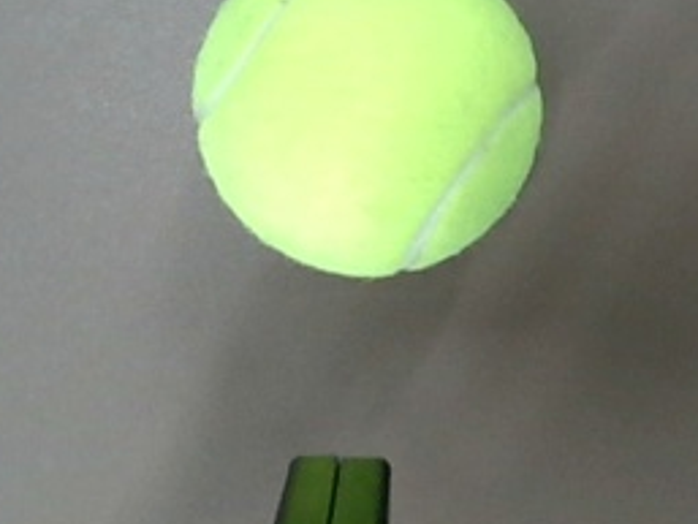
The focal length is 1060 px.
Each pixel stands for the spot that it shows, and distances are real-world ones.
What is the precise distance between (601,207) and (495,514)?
0.252ft

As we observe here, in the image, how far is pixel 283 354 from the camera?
0.809 ft

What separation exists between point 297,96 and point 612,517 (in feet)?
0.44

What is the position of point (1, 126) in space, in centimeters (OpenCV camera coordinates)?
(-7.7, -3.0, 23.5)

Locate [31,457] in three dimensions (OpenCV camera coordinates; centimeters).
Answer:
(-7.3, 4.4, 25.5)

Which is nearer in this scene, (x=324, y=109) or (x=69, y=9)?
(x=324, y=109)

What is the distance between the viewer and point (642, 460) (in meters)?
0.25

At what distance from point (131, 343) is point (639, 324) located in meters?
0.12

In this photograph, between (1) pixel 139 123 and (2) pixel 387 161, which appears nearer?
(2) pixel 387 161

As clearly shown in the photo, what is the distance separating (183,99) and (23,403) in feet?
0.26

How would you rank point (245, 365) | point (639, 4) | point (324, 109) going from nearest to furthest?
point (324, 109)
point (639, 4)
point (245, 365)

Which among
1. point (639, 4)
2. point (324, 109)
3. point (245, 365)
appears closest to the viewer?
point (324, 109)

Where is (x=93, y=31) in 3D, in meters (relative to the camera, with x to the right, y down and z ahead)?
(-0.056, -0.051, 0.228)

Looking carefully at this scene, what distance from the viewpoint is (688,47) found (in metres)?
0.23

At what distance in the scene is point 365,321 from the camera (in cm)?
24.4

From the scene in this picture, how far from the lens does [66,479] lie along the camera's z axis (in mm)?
256

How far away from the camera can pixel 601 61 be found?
22.6cm

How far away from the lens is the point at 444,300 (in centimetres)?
24.2

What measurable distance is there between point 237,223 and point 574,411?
89 mm

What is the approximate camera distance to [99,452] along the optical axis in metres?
0.25

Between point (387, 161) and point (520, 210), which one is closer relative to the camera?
point (387, 161)

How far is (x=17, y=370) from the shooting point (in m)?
0.25

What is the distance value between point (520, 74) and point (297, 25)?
0.04m
